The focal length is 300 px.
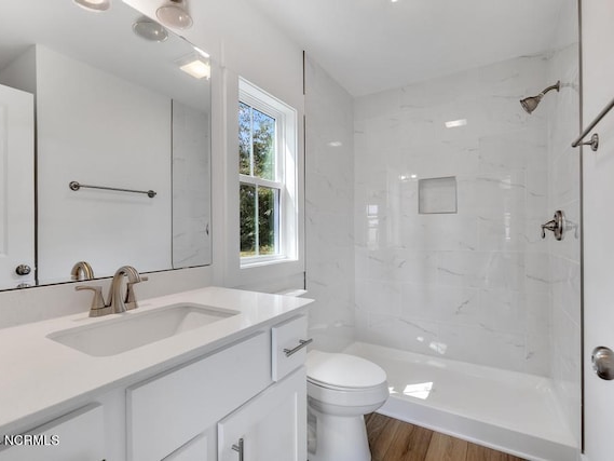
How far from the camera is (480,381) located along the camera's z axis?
227cm

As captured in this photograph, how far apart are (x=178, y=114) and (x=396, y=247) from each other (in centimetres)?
203

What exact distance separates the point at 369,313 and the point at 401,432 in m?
1.08

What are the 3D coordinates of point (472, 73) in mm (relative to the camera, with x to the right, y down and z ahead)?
(1297, -1230, 2416)

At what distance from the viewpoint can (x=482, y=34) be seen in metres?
1.99

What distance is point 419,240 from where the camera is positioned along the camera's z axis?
2.61 m

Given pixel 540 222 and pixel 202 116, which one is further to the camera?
pixel 540 222

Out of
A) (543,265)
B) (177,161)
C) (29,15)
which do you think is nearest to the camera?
(29,15)

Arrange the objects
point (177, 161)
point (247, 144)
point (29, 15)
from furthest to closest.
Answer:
point (247, 144), point (177, 161), point (29, 15)

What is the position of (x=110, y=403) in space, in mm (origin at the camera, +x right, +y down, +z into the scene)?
(-354, 311, 545)

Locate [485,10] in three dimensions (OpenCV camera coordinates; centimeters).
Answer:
(102, -126, 176)

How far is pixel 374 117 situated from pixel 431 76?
538 mm

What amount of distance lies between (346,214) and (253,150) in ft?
3.84

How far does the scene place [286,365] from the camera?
3.30 ft

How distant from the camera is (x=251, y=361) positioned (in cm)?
87

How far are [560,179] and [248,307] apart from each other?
1.91 meters

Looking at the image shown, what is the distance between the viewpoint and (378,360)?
265 centimetres

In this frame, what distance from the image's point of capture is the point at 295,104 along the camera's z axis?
2034mm

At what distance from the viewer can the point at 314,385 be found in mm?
1508

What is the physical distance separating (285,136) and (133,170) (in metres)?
1.12

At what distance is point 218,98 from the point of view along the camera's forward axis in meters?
1.48

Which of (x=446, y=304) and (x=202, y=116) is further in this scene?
(x=446, y=304)
